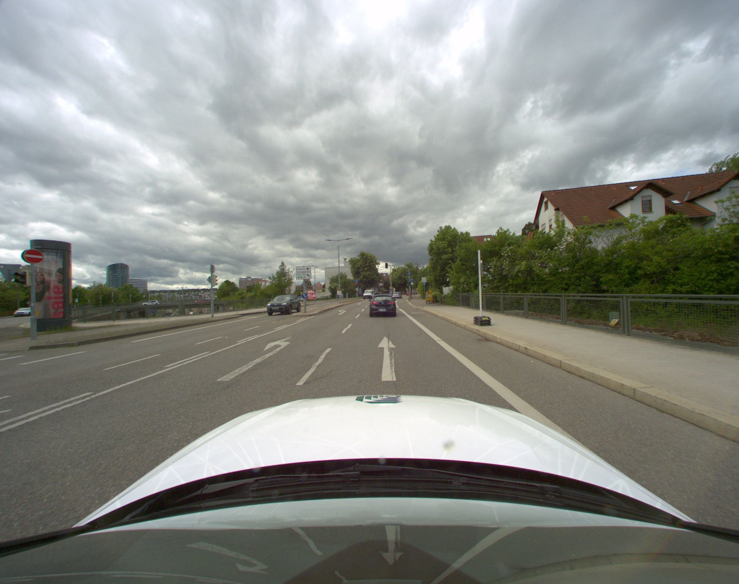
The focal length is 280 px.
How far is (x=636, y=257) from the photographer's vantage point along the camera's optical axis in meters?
15.6

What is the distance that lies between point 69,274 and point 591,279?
2995 centimetres

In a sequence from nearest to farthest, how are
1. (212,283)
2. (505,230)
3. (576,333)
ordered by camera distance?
1. (576,333)
2. (212,283)
3. (505,230)

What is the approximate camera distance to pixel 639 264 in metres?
15.5

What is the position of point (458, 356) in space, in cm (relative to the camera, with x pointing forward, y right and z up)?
(644, 195, -153)

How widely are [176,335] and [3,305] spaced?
8141 centimetres

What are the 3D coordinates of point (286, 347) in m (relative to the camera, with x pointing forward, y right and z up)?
(8.12, -2.58, -1.65)

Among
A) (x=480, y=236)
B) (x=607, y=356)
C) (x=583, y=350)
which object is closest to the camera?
(x=607, y=356)

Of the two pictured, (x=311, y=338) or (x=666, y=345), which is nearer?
(x=666, y=345)

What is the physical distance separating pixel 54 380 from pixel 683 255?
24016mm

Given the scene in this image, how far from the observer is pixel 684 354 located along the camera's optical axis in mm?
5298

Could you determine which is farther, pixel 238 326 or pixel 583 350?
pixel 238 326

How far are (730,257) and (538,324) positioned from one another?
11.5m

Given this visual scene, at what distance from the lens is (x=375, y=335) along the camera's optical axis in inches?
399

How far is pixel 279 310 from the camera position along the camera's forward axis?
22.7 metres

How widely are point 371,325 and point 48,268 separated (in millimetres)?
17436

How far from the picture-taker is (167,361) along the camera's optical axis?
22.1ft

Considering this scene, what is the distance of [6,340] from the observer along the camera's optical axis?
12412mm

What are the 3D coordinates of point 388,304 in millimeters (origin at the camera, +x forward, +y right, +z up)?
(16874, 829, -855)

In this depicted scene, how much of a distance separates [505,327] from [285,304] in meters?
17.5

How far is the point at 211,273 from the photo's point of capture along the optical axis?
2022 cm

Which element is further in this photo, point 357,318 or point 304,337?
point 357,318

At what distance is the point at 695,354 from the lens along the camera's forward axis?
17.4ft
